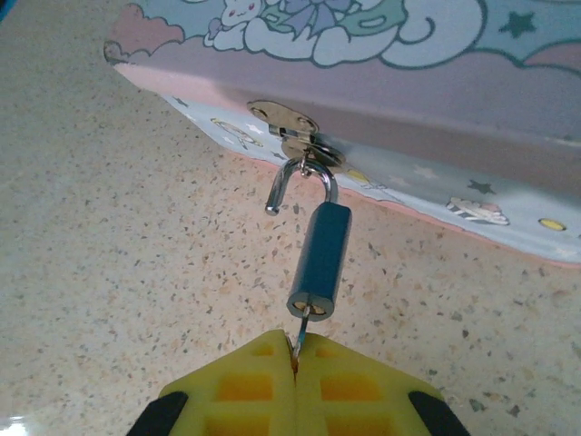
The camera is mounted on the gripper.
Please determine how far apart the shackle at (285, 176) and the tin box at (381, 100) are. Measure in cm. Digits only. 4
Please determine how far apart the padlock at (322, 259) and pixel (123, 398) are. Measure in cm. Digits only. 14
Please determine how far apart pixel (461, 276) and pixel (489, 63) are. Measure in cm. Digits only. 8
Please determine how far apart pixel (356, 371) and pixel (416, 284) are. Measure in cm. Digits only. 6
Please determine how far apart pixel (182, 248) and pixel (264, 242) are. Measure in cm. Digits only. 5
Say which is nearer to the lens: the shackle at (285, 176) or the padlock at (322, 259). padlock
